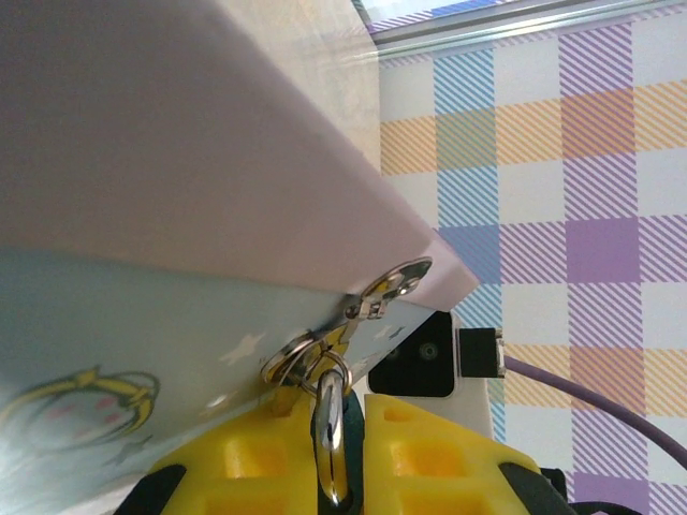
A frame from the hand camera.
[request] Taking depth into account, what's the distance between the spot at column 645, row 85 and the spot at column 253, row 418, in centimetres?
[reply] 70.8 cm.
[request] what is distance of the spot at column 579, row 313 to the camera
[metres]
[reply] 0.588 m.
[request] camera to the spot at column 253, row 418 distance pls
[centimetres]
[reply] 7.8 cm.
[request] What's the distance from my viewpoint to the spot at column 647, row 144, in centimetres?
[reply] 56.6 cm.
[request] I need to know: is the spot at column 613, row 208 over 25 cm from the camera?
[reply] Yes.
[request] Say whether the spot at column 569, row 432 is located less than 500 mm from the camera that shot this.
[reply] No.
